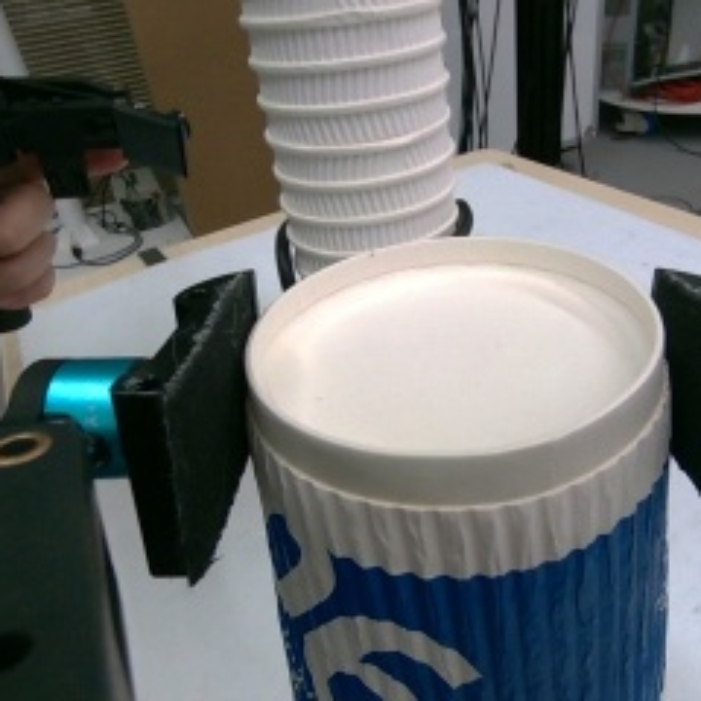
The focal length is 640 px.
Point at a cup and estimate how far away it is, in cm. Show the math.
Location: (460, 389)
Edge pixels: (255, 468), (664, 468)
Size in pixels = 664 − 255 = 409 px
Real size ≈ 5.6 cm
Depth = focal length × real size / size in pixels = 640 × 5.6 / 409 = 8.8 cm
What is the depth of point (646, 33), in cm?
288.3
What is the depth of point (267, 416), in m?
0.083
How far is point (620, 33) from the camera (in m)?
2.809
